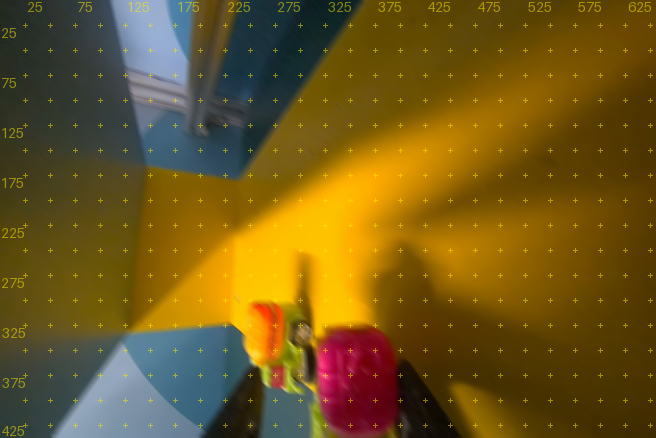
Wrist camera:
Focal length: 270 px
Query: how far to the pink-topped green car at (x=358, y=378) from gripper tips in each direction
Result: Right: 1.2 centimeters, up: 1.0 centimeters, back: 0.6 centimeters
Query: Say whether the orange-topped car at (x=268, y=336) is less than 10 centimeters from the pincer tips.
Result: Yep
